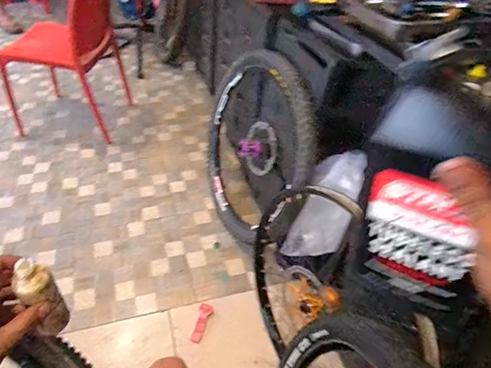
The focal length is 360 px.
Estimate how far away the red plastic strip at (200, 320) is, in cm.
114.1
